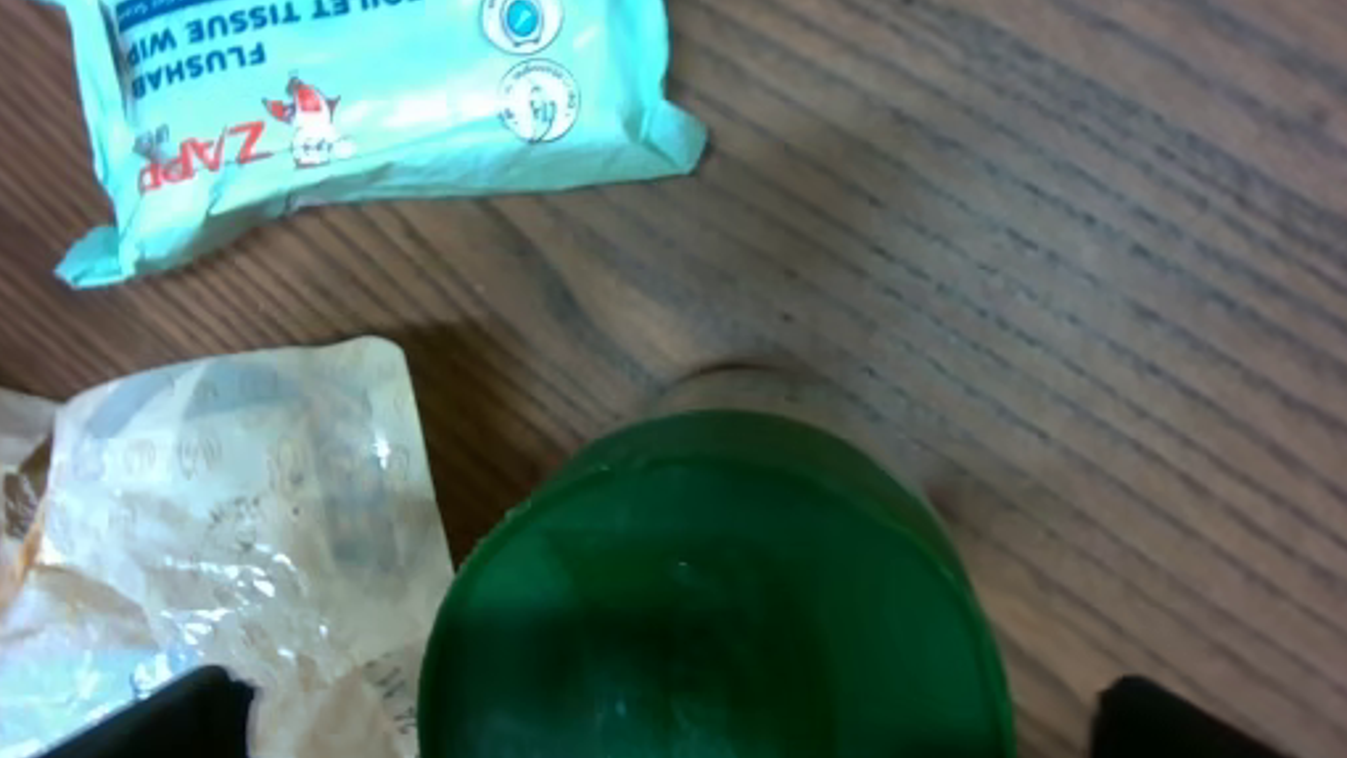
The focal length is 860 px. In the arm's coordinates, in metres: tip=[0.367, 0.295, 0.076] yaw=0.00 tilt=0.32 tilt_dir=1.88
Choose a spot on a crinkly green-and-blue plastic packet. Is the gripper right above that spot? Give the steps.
Crinkly green-and-blue plastic packet: at (320, 67)
Where the gripper would land: (690, 717)
Offset right in the picture: about -0.070 m
Offset up in the picture: about 0.085 m
Picture right, in the arm's axes = (cos(yaw), sin(yaw)) = (cos(0.00), sin(0.00)) = (1.000, 0.000)
Picture up, in the arm's axes = (-sin(yaw), cos(yaw)) = (0.000, 1.000)
Move = offset right * picture right + offset up * picture up = -0.070 * (1.000, 0.000) + 0.085 * (0.000, 1.000) = (-0.070, 0.085) m
New position = tip + move = (0.367, 0.295) + (-0.070, 0.085) = (0.297, 0.380) m
Length of the move = sqrt((-0.070)^2 + 0.085^2) = 0.110 m
Lined up (within 0.02 m)? 0.110 >= 0.02, so no
